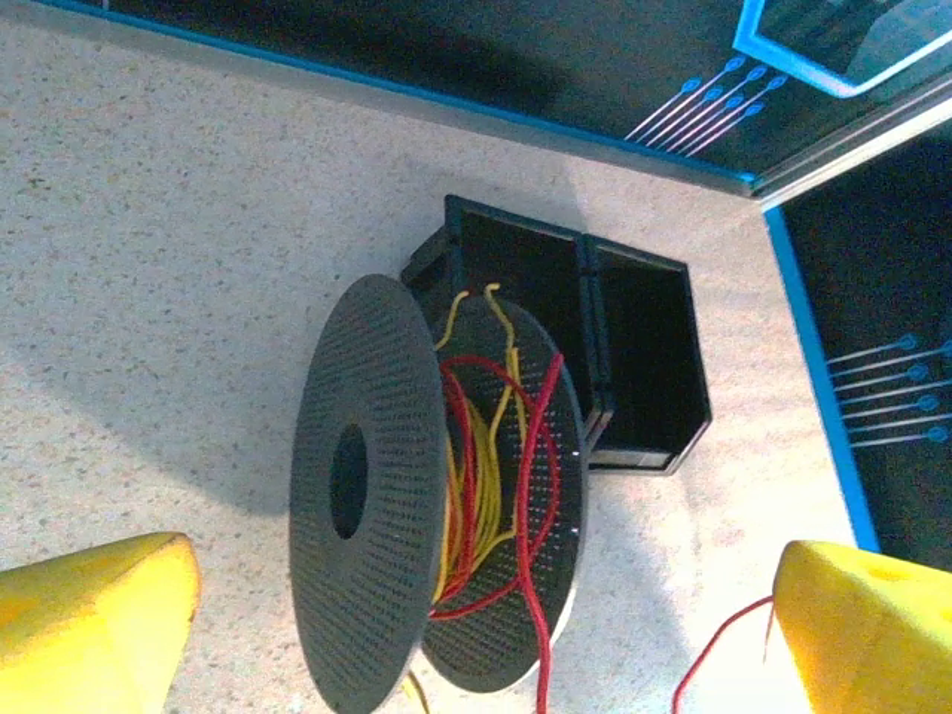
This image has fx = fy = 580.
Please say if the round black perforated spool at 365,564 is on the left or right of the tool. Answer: left
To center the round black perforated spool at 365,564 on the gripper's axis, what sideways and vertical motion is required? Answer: 5.0 centimeters to the left / 11.4 centimeters down
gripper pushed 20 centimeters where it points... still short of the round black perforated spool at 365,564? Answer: no
